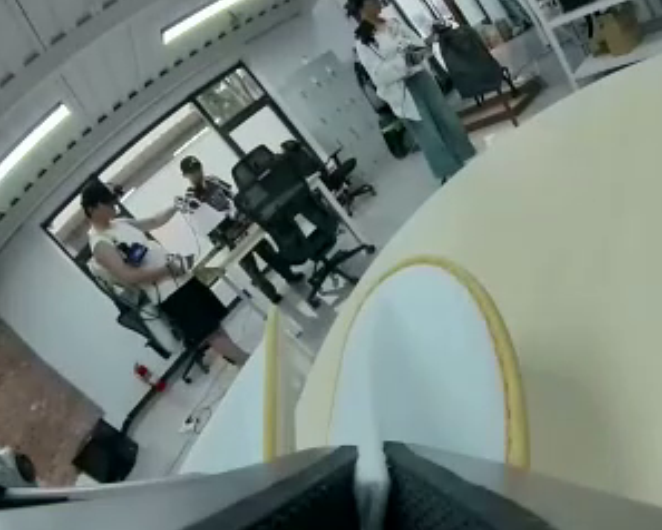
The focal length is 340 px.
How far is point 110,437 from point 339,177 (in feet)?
12.697

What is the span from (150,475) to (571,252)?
3325mm

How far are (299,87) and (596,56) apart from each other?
11.731 feet

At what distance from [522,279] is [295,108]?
184.55 inches

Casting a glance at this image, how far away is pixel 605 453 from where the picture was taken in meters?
0.134

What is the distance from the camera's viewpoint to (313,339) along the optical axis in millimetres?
2294

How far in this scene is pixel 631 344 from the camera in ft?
0.543

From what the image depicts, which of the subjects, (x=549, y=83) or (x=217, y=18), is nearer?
(x=549, y=83)

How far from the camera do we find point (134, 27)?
2.639 meters

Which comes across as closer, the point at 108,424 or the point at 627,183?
the point at 627,183

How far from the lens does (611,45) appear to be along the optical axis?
188.4 cm

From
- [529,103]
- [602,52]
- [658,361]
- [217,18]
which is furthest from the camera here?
[217,18]

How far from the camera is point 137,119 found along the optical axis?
402.9 cm

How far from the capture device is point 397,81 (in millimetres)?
2067

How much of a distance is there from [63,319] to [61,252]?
33.31 inches

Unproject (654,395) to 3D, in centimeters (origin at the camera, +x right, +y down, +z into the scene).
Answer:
(18.2, 7.4, 13.4)

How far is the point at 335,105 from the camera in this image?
4.563 metres

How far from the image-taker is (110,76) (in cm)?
307.4

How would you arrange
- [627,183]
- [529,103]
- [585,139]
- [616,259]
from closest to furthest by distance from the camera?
[616,259]
[627,183]
[585,139]
[529,103]

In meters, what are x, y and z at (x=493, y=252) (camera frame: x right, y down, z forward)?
(0.179, -0.014, 0.346)

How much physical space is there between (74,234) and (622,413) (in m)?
5.188

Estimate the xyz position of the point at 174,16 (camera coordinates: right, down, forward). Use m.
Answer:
(-1.669, -2.566, 2.951)
